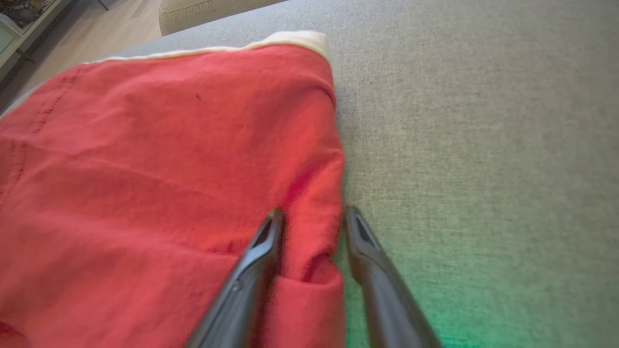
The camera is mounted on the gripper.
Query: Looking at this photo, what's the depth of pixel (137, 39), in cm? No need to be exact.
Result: 129
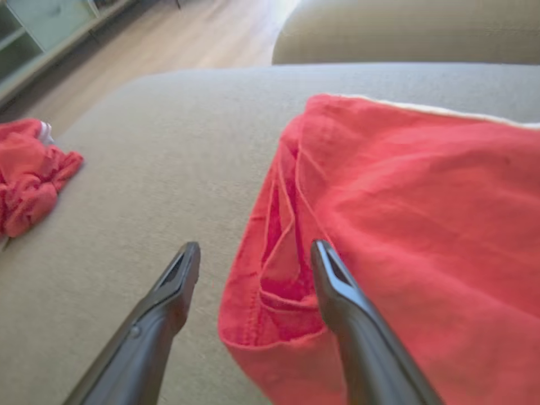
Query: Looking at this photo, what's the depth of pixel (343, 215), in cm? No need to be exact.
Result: 12
